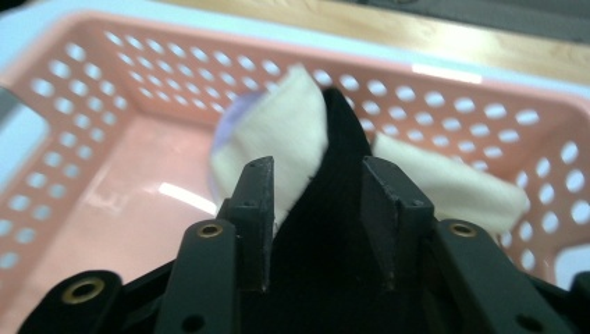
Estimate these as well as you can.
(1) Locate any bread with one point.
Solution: I can't tell, because I don't see any bread.
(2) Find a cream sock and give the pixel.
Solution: 292,131
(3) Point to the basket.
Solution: 125,105
